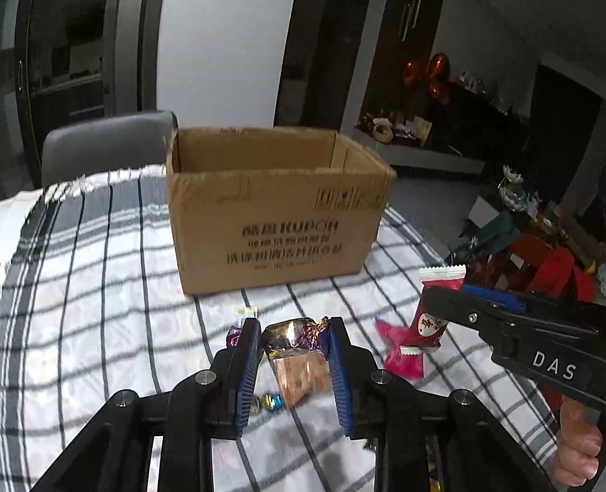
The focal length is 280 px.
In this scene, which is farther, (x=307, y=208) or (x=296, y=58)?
(x=296, y=58)

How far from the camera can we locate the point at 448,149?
266.2cm

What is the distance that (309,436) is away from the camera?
20.7 cm

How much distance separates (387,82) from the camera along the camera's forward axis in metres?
2.165

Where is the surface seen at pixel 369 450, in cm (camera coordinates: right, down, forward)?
(6.4, 19.0, 20.1)

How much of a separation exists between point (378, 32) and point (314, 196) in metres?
2.510

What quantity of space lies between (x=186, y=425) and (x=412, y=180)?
2.927 m

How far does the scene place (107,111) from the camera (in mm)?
1107

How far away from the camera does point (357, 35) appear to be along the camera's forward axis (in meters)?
2.094

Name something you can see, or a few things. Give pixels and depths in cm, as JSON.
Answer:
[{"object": "orange-tan packet", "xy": [296, 377], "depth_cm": 22.4}, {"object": "grey chair", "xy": [102, 148], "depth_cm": 49.1}, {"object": "foil-wrapped candy", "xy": [292, 337], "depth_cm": 11.9}, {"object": "small blue-and-gold candy", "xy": [267, 401], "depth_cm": 22.2}, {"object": "counter", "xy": [84, 310], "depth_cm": 24.7}, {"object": "open cardboard box", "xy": [274, 206], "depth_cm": 25.5}]

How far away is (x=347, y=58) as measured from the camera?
91.85 inches

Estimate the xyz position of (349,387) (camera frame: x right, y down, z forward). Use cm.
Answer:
(1.5, 4.3, 7.5)

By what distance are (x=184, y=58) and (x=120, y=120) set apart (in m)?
0.703

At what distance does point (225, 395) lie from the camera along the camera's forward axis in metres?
0.070

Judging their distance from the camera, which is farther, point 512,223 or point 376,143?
point 376,143

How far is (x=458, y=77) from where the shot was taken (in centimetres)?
229.8

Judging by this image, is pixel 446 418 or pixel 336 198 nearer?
pixel 446 418

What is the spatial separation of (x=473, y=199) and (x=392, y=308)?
305.1 centimetres
